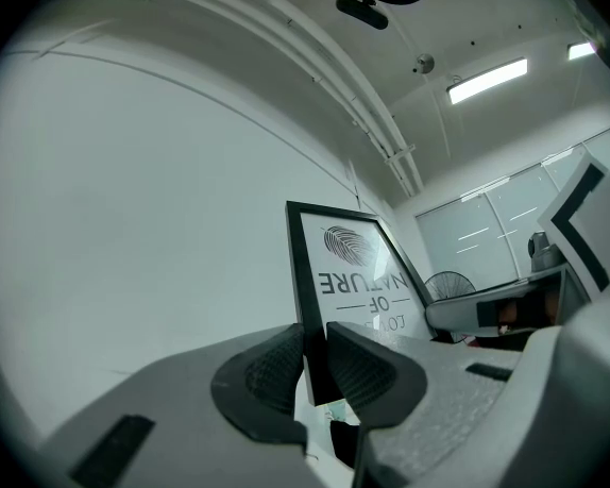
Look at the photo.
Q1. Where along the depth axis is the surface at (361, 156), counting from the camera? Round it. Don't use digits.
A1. Two hundred sixteen centimetres.

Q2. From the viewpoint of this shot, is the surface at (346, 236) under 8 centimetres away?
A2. No.

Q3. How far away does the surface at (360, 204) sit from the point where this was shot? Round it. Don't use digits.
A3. One hundred thirty-nine centimetres.

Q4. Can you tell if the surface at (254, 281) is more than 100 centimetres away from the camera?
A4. No.

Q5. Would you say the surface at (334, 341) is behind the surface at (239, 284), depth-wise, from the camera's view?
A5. No.

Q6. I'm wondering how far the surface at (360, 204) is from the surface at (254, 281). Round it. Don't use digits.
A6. One hundred twenty-one centimetres.

